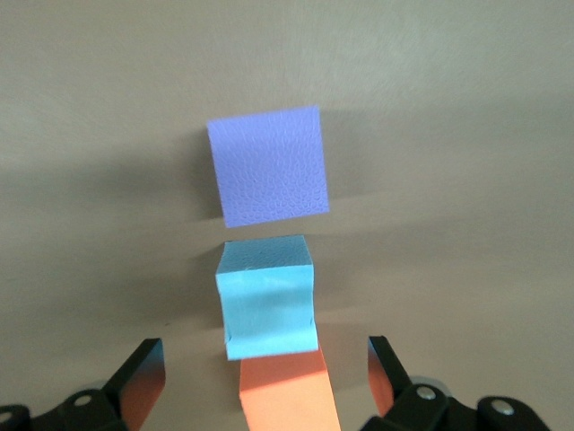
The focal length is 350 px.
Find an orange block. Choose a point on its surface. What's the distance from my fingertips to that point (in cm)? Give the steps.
Where the fingertips would meet: pixel (266, 343), depth ≈ 16.4 cm
Orange block: pixel (287, 396), depth ≈ 22.9 cm
Forward = object depth - fingertip depth = 22.9 - 16.4 = 6.5 cm
Right of the fingertips ≈ 1.0 cm
Down from the fingertips ≈ 5.9 cm
Total distance = √(forward² + right² + down²) = √(6.5² + 1.0² + 5.9²) = 8.8 cm
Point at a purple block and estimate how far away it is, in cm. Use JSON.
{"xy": [269, 166], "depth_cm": 18.1}
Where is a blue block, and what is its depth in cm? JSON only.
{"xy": [267, 301], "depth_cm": 19.6}
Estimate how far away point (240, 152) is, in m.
0.177
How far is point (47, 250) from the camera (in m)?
0.247
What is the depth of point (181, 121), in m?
0.231
